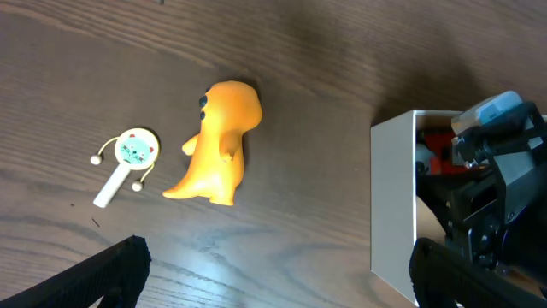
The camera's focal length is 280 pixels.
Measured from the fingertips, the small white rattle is 29.4 cm away.
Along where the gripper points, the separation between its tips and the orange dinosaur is 19.0 cm.
